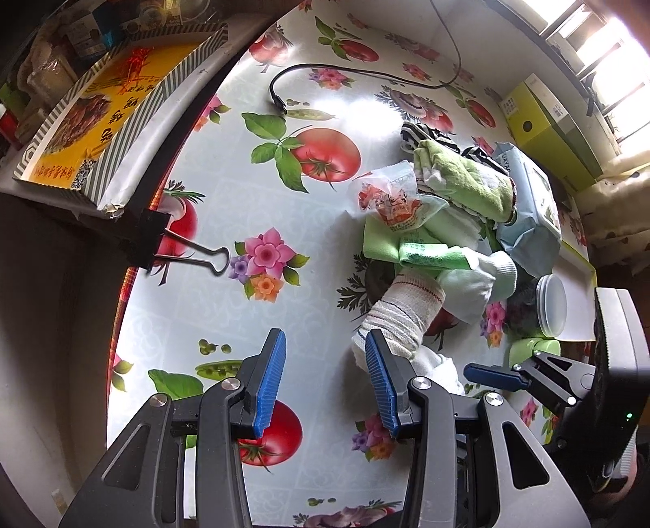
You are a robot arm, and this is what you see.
depth of the spot at 386,322
In centimetres, please. Roughly is fine.
Answer:
17 cm.
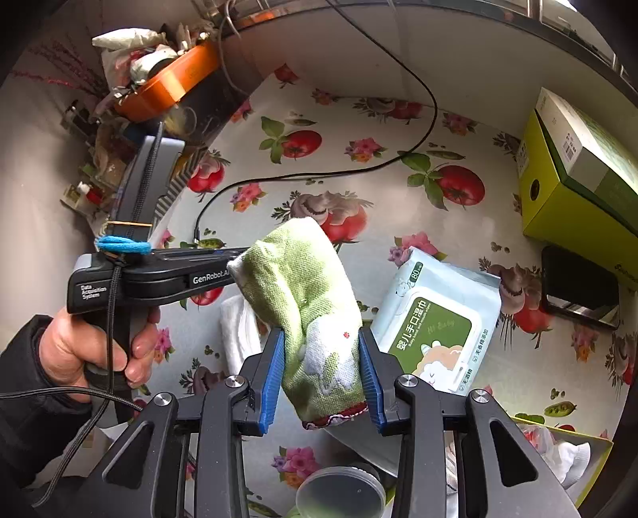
depth of the spot at 243,280
In centimetres, please. Roughly is fine.
Answer:
13 cm.
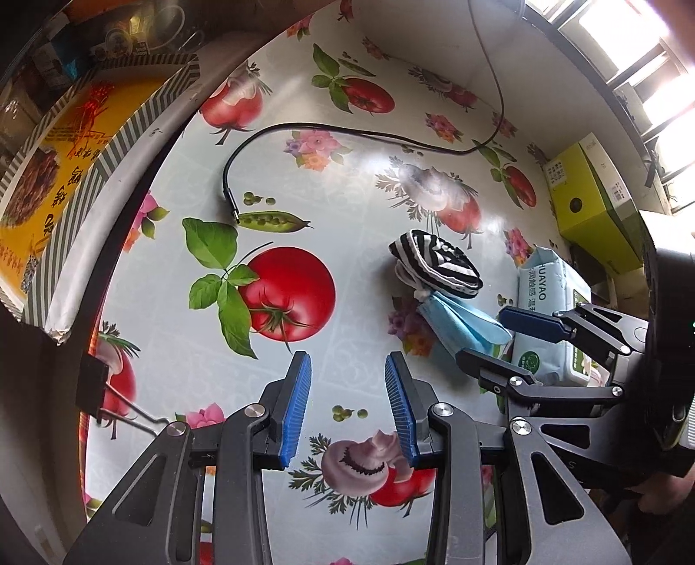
depth of the spot at 282,514
In centimetres, please. Roughly is fine.
Answer:
15 cm.
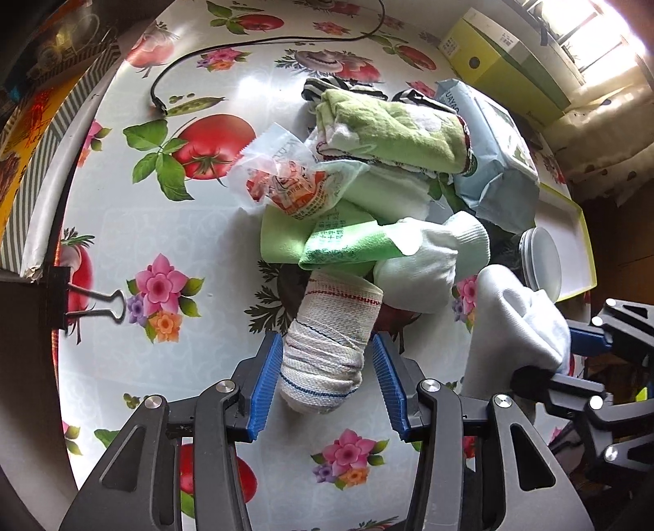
depth of the spot at 354,354
In centimetres, please. Roughly is fine.
Answer:
12 cm.
